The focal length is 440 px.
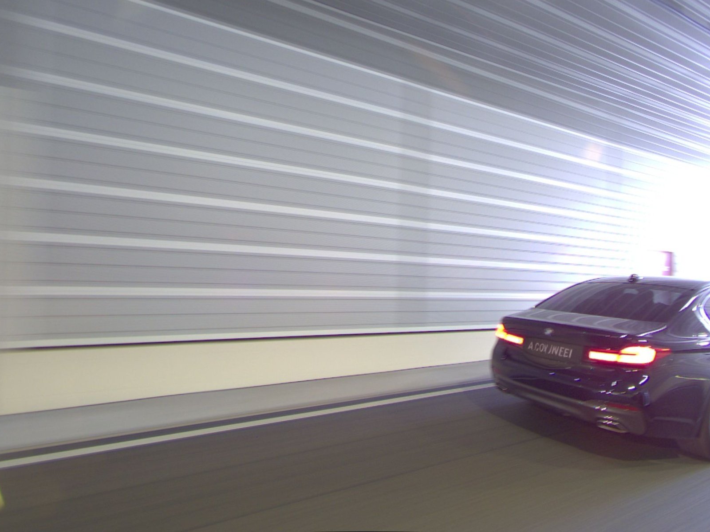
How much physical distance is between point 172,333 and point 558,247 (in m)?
6.71

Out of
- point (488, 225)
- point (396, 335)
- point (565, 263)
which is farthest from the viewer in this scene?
point (565, 263)

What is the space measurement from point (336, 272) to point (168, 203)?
7.22 feet

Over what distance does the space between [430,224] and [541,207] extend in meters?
2.53

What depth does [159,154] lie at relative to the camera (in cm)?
487

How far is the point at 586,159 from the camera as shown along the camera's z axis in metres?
8.52

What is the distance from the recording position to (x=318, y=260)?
18.9 feet

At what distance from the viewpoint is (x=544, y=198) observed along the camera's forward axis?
785 centimetres

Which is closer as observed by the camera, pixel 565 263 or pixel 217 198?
pixel 217 198

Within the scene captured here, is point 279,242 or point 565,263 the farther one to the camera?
point 565,263

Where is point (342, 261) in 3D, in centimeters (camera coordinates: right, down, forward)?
(-16, -5, 595)

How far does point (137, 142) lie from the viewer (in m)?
4.80

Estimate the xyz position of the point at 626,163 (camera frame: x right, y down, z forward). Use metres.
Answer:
(5.78, -2.08, 9.10)

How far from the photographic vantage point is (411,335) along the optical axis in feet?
21.3

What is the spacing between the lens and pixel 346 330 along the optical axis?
6.01 meters

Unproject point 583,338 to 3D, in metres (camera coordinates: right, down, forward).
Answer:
(1.58, 0.48, 2.96)

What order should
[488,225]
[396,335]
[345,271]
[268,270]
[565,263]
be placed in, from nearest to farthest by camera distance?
[268,270] < [345,271] < [396,335] < [488,225] < [565,263]

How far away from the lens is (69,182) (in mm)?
4487

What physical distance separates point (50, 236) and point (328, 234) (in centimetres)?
301

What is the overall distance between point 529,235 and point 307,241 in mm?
4250

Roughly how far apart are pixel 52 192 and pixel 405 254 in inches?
169

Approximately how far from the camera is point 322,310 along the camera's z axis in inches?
229
